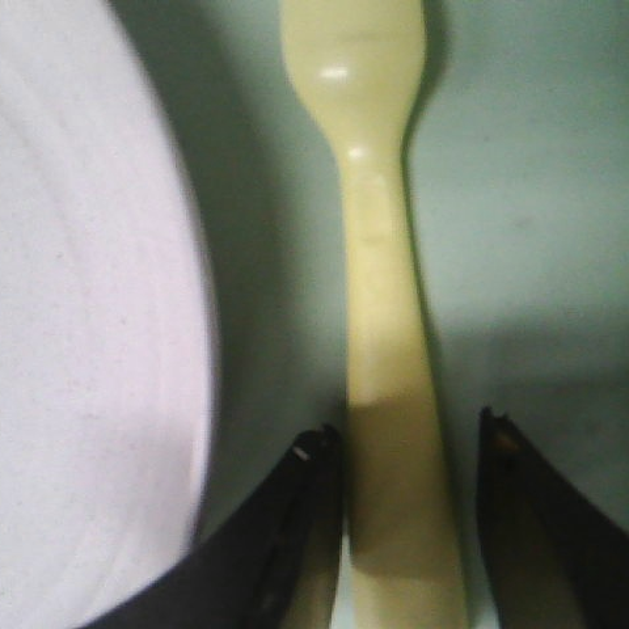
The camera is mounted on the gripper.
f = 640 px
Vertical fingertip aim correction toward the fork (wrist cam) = Up
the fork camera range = 0.116 m
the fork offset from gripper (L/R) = Left: 0.011 m
